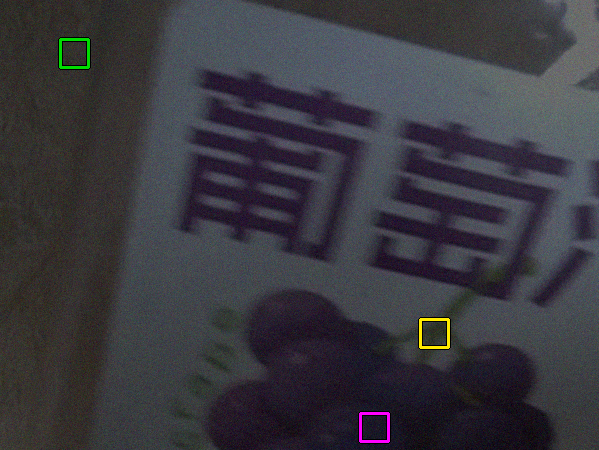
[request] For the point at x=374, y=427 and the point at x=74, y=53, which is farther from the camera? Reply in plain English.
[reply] Looks like the point at x=74, y=53.
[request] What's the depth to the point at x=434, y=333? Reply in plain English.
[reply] The camera is 7.0 centimeters from the point at x=434, y=333.
